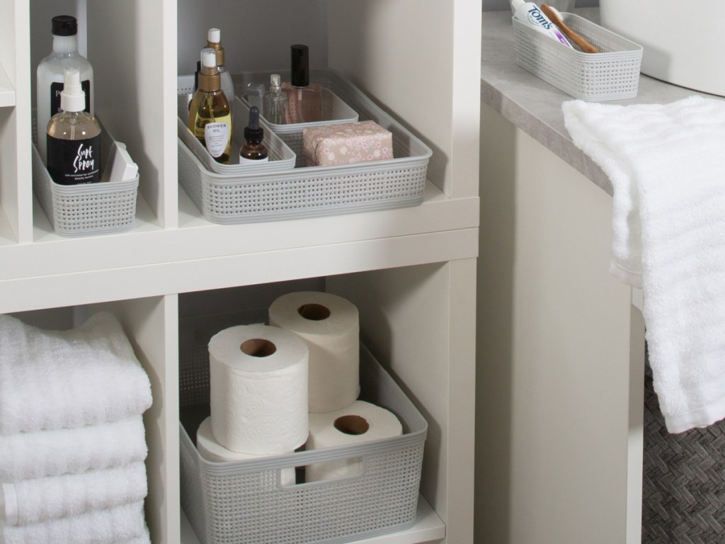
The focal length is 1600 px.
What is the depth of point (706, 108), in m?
1.61
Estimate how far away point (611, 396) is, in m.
1.62
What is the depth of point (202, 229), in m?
1.62
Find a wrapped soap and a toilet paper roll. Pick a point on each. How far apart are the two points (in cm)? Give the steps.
Wrapped soap: at (346, 144), depth ≈ 168.3 cm
Toilet paper roll: at (258, 389), depth ≈ 171.4 cm
Difference across the image ≈ 27.6 cm
Depth difference = 171.4 - 168.3 = 3.1 cm
Straight-line distance = √(difference across the image² + depth difference²) = √(27.6² + 3.1²) = 27.8 cm
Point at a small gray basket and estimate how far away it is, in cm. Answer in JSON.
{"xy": [580, 64], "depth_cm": 170.5}
